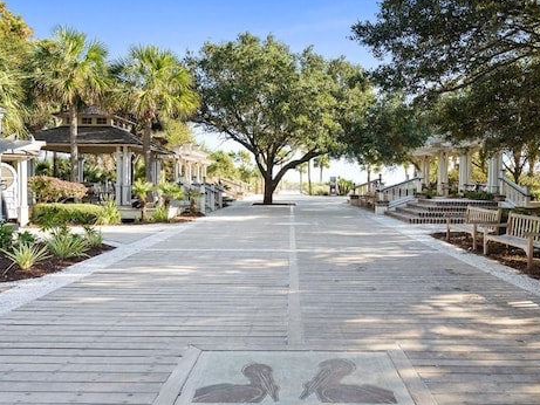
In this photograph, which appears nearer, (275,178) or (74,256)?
(74,256)

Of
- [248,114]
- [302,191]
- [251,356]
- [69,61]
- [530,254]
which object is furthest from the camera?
[302,191]

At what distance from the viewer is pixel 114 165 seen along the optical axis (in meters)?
37.8

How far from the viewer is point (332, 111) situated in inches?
954

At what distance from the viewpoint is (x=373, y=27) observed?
28.0 feet

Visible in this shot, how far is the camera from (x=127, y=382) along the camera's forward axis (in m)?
3.45

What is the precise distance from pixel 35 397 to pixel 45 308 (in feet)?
8.05

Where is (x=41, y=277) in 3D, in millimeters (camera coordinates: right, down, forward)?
(-3326, 1097, 7126)

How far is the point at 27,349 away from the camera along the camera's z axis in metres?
4.17

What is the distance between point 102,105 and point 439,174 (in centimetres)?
1727

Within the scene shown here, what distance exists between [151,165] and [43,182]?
6.12 metres

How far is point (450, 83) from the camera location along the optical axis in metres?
9.77

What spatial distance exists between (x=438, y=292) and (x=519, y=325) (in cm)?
151

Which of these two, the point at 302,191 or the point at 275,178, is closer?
the point at 275,178

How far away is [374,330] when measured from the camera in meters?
4.58

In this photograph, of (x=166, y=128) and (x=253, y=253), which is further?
(x=166, y=128)

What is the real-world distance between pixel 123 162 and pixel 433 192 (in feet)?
49.4

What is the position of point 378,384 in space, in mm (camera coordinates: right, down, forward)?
(763, 1269, 3325)

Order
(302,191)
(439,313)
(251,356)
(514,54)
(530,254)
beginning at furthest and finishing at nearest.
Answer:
(302,191)
(514,54)
(530,254)
(439,313)
(251,356)

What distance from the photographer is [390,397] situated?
10.3 ft

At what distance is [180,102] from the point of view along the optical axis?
59.4ft

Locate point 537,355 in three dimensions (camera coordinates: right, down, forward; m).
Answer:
(2.21, 1.26, 3.87)

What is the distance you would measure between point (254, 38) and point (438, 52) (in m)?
17.8
